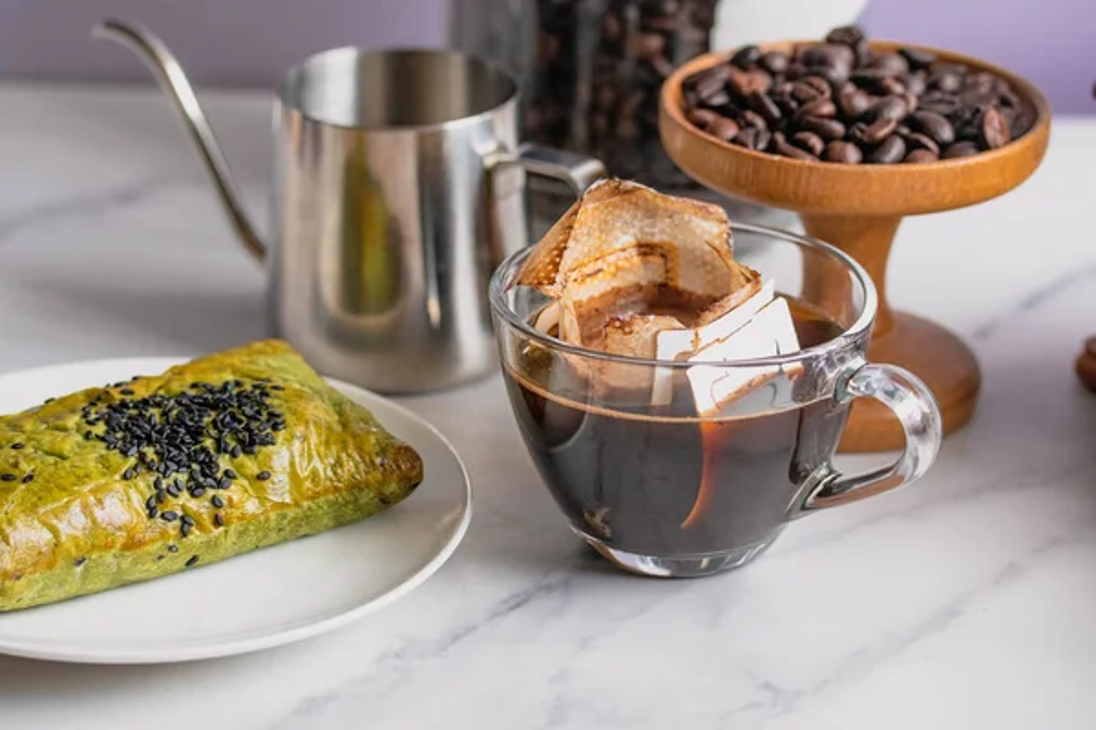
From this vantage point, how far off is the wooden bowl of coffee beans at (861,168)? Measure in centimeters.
It's about 64.1 centimeters away.
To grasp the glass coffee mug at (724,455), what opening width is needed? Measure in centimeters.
Just about 9.4 centimeters.
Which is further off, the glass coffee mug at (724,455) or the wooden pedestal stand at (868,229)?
The wooden pedestal stand is further away.
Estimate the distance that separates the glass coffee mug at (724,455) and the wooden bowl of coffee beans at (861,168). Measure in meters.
It's about 0.100 meters.
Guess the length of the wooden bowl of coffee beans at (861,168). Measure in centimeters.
Around 10.9 centimeters long.
